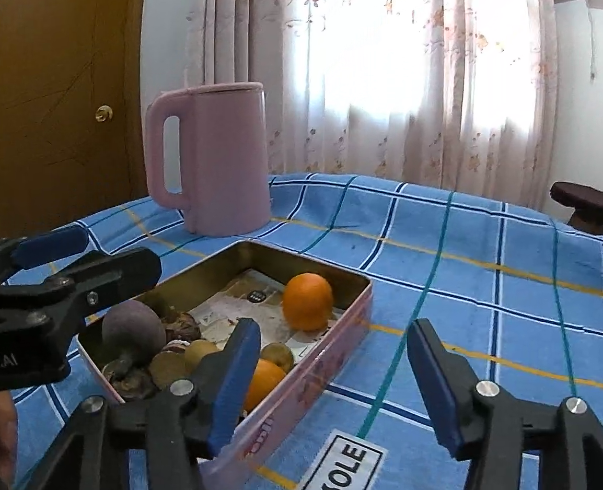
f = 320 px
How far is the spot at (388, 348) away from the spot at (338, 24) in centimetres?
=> 115.6 cm
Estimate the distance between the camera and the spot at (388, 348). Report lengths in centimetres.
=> 24.3 cm
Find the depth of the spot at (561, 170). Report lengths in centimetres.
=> 177.8 cm
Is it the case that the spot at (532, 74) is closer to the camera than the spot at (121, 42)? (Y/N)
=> N
